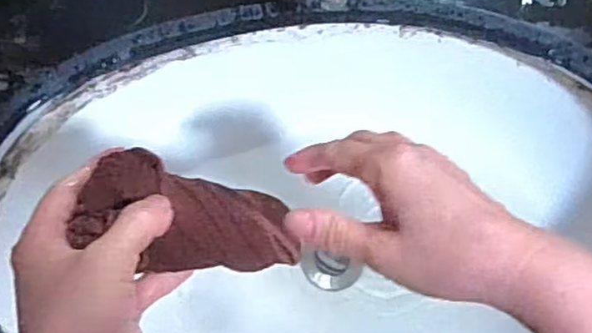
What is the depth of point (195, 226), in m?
0.335
